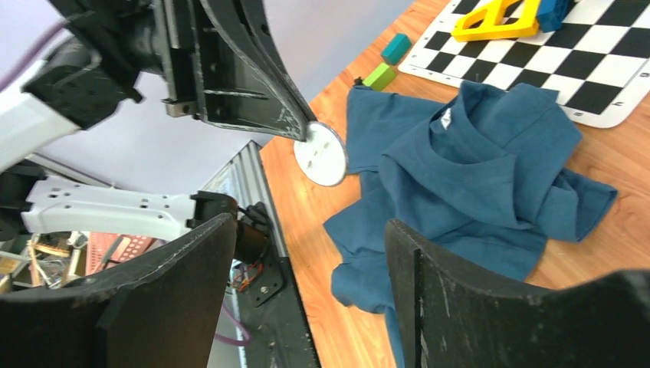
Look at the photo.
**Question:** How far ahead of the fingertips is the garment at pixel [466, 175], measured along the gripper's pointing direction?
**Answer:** 0.138 m

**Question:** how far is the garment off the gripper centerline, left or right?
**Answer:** 0.153 m to the right

